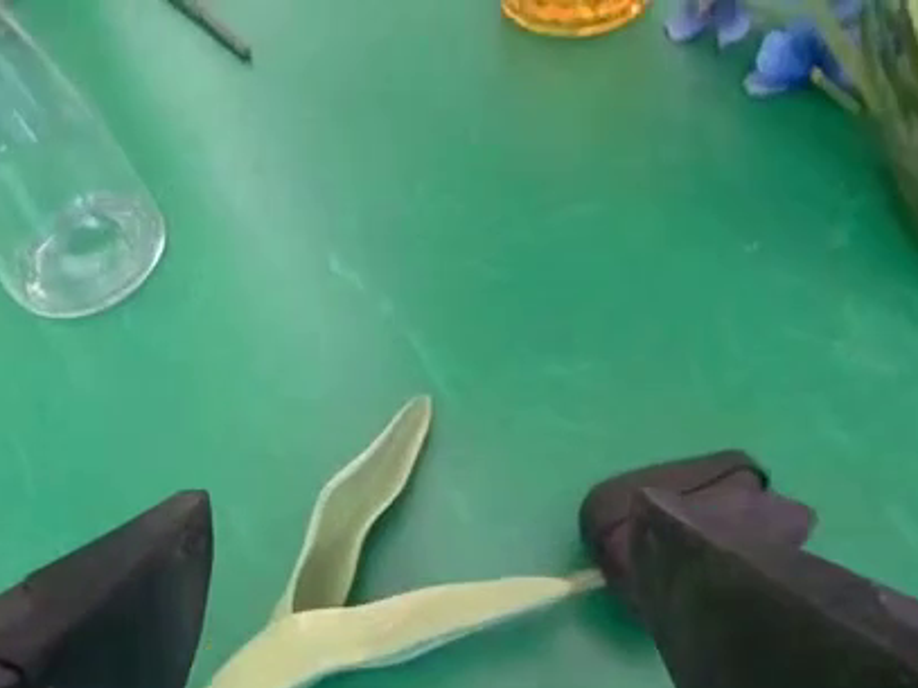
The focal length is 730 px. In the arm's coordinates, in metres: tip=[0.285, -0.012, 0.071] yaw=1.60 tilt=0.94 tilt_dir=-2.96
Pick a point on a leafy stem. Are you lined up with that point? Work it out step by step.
Leafy stem: pixel (357, 610)
Spot straight below the gripper: (455, 623)
Offset right in the image ≈ -0.022 m
Offset up in the image ≈ 0.005 m
Image right, in the arm's axes = (cos(yaw), sin(yaw)) = (cos(1.60), sin(1.60)) = (-0.029, 1.000)
Image up, in the arm's axes = (-sin(yaw), cos(yaw)) = (-1.000, -0.029)
Move = offset right × image right + offset up × image up = -0.022 × (-0.029, 1.000) + 0.005 × (-1.000, -0.029) = (-0.004, -0.022) m
Goal = tip + move = (0.285, -0.012) + (-0.004, -0.022) = (0.281, -0.034) m
Length of the move = √((-0.004)² + (-0.022)²) = 0.022 m
Lined up (within 0.02 m)? 0.022 ≥ 0.02, so no
